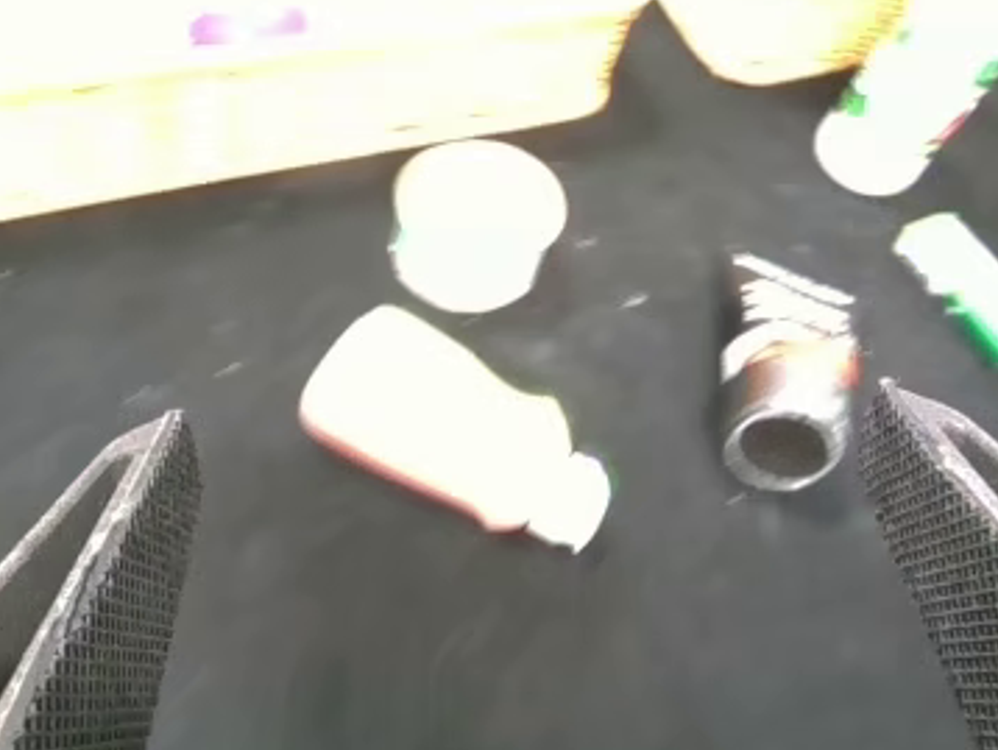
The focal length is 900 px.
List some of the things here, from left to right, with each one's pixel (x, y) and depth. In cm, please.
1. white plastic bottle: [394, 394], 32.0 cm
2. white round container: [478, 221], 35.9 cm

